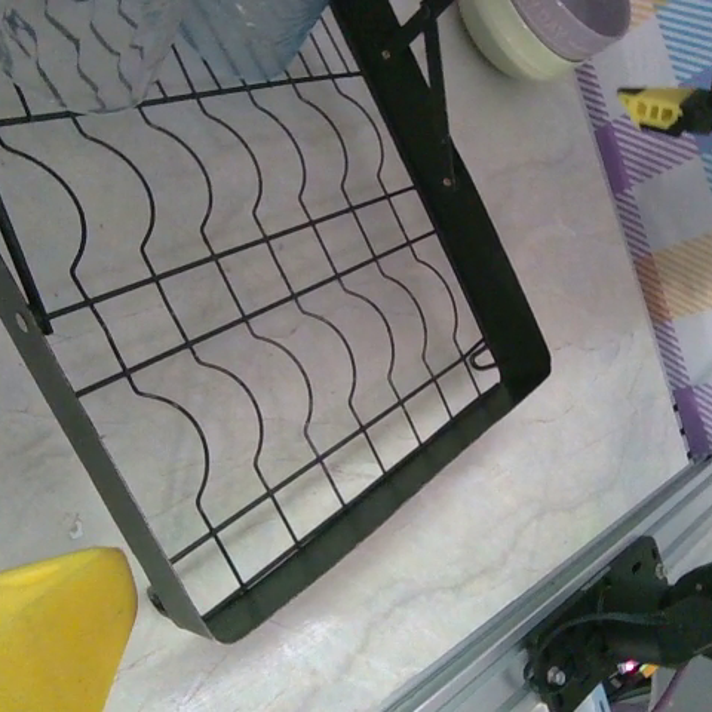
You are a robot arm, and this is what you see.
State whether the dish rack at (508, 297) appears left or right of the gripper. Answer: right
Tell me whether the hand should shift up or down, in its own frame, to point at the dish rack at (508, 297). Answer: down
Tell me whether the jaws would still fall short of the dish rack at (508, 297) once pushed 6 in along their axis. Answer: yes
